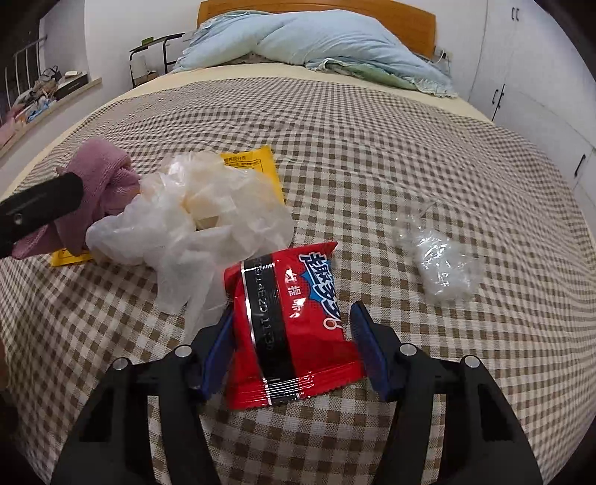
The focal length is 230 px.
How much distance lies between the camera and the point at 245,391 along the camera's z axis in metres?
0.085

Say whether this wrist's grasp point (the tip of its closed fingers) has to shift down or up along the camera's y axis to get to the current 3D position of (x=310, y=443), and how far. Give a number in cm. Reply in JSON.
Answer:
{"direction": "down", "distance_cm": 5.2}

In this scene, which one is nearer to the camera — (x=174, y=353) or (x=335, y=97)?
(x=174, y=353)

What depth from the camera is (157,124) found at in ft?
0.945

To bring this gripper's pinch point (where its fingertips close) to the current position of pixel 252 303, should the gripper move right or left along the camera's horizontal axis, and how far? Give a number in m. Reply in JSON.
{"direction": "left", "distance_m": 0.021}

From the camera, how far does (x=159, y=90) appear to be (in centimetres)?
53.7

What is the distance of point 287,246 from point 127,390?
4.52 inches

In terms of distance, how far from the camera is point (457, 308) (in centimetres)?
12.0

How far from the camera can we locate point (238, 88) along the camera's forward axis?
412 millimetres

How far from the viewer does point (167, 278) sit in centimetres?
11.2

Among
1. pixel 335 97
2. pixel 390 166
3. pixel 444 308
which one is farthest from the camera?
pixel 335 97

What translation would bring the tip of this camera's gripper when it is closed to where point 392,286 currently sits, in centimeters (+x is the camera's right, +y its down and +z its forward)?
(5.7, -1.3, 0.0)

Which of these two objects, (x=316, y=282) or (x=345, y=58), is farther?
(x=345, y=58)

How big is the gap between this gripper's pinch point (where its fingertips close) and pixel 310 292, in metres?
0.031

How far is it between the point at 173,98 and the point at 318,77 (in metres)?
0.429

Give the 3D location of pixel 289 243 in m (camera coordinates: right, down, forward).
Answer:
(-0.004, -0.003, 0.145)

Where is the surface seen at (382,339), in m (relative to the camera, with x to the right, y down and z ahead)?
(0.033, 0.036, 0.080)

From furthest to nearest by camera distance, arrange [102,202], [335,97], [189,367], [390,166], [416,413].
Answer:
1. [335,97]
2. [390,166]
3. [102,202]
4. [189,367]
5. [416,413]

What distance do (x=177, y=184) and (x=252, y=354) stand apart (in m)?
0.098

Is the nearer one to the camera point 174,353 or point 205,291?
point 174,353

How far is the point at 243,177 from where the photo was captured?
5.01 inches

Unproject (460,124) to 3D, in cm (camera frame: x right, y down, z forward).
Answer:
(38.9, -29.1, 38.3)

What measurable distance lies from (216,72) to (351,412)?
1.100 m

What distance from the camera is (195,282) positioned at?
110 mm

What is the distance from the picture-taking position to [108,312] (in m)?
0.105

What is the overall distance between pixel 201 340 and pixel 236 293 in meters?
0.030

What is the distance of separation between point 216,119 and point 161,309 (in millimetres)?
278
